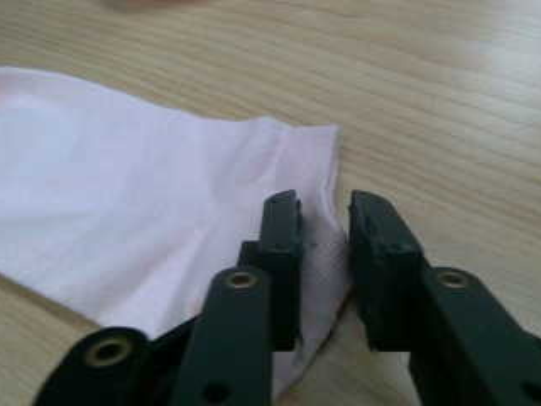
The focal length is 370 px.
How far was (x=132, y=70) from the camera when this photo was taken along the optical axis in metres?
0.17

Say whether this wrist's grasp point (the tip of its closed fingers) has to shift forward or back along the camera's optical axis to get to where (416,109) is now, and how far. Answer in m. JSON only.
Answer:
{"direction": "forward", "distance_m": 0.025}

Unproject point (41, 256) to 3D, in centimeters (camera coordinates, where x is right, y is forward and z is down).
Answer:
(-6.3, 10.6, 1.5)

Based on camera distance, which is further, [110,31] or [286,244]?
[110,31]

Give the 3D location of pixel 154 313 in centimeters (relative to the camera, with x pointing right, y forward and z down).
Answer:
(-2.9, 9.3, 2.7)

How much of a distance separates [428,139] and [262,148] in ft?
0.20

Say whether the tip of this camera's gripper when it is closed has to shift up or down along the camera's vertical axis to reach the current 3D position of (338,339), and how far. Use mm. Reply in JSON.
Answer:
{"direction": "down", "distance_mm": 26}

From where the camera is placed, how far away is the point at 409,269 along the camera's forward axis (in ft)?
0.23

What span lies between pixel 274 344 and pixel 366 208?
0.04m

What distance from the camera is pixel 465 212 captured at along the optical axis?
113 millimetres

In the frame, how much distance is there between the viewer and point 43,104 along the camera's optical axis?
0.15 metres

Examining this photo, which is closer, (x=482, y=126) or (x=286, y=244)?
(x=286, y=244)

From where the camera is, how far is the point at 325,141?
0.13m

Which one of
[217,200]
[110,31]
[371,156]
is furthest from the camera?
[110,31]

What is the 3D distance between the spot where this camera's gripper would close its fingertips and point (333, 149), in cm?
3.1

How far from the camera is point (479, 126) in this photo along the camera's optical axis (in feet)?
0.42

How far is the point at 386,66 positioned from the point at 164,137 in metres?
0.09

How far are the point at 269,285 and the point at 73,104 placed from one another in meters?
0.12

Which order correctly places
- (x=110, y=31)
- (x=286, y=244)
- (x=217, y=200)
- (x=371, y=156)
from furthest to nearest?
(x=110, y=31) → (x=371, y=156) → (x=217, y=200) → (x=286, y=244)

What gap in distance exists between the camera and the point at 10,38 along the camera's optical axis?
0.19 meters

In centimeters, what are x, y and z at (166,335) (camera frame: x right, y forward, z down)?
(-1.8, 6.6, 2.4)

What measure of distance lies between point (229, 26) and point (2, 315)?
14.7cm

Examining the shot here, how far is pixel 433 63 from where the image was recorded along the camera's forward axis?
0.483 feet

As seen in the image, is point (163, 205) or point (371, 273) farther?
point (163, 205)

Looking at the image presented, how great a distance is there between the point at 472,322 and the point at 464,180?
7.5cm

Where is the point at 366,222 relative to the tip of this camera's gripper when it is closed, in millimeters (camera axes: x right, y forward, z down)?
(6, -29, -4)

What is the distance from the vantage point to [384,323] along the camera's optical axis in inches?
2.87
